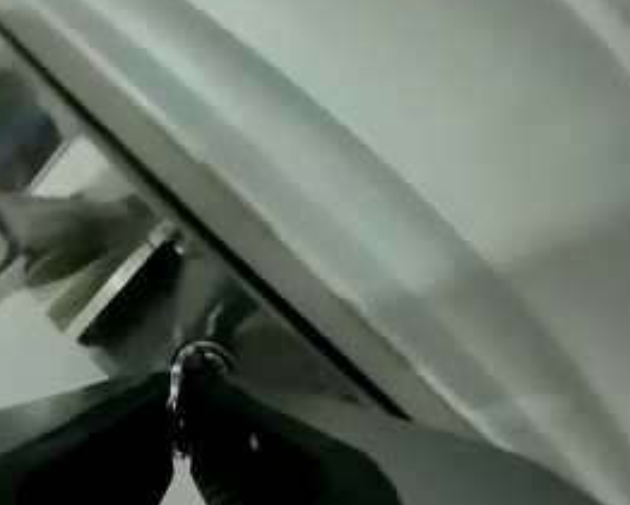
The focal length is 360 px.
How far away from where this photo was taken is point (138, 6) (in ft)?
0.273

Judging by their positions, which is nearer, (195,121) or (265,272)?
(195,121)

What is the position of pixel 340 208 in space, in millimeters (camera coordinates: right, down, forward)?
(7, -11, 95)

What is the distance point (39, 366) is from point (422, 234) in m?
0.159

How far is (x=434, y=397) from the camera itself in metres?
0.134

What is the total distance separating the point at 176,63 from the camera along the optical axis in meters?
0.088

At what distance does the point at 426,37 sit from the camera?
83mm

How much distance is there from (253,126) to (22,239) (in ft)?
0.221

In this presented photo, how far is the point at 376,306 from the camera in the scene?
100 millimetres

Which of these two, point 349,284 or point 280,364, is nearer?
point 349,284

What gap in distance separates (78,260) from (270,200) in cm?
7.3

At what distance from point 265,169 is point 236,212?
32 mm

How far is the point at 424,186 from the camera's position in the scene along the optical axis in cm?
9.3

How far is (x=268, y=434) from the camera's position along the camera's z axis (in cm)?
8.4

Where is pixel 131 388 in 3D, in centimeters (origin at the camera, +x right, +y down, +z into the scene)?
(-4.9, 4.0, 9.2)

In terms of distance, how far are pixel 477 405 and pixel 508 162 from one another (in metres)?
0.064

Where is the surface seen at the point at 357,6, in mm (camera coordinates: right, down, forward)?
(14, -59, 81)

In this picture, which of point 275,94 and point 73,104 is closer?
point 275,94

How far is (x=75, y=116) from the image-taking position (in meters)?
0.110

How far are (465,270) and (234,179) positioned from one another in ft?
0.210

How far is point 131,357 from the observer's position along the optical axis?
11.9cm
